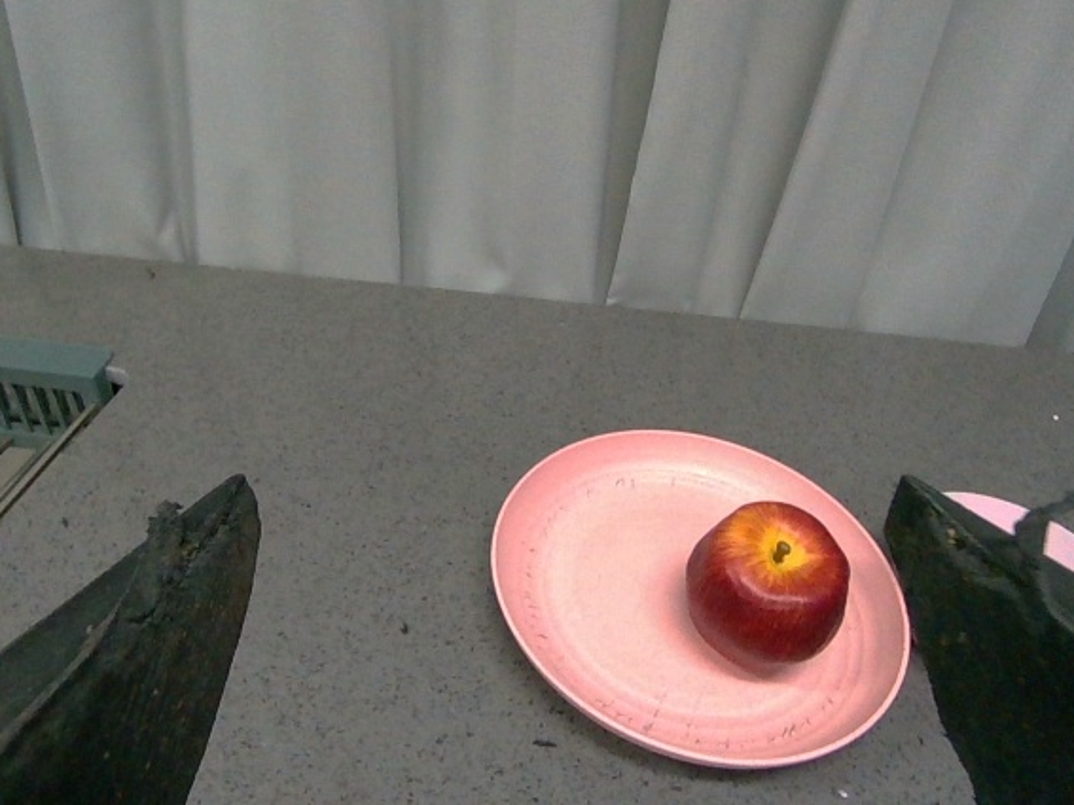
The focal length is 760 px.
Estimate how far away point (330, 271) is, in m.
0.753
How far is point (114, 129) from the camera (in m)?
0.698
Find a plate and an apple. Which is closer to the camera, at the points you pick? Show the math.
Plate: pixel (599, 529), depth ≈ 47.6 cm
Apple: pixel (768, 576), depth ≈ 36.5 cm
Compare the depths: 36.5 < 47.6
Answer: apple
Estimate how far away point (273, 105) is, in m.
0.667
